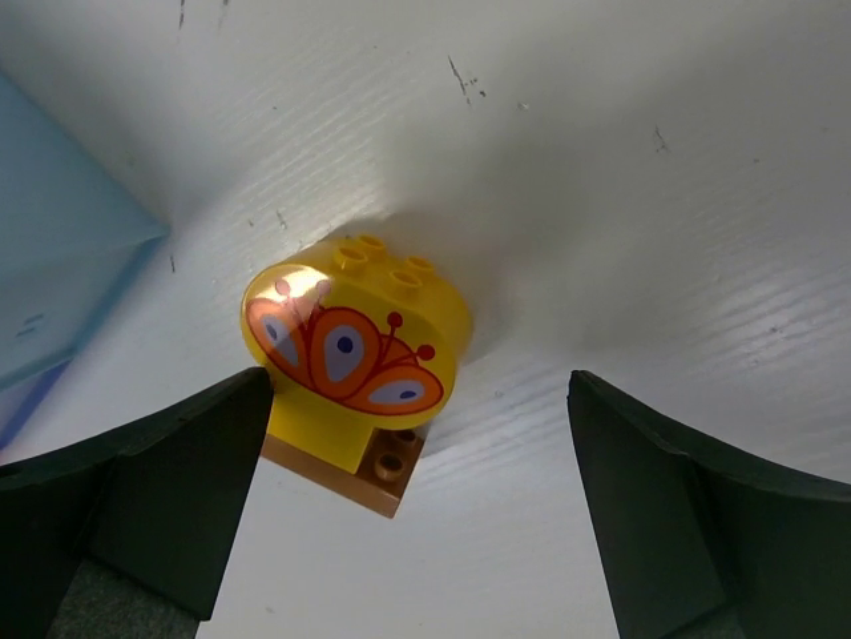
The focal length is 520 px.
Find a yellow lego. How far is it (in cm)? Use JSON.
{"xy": [355, 326], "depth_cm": 13.9}
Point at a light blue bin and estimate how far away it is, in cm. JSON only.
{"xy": [77, 238], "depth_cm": 14.8}
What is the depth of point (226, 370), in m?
0.19
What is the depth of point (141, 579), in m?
0.09
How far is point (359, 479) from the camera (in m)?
0.16
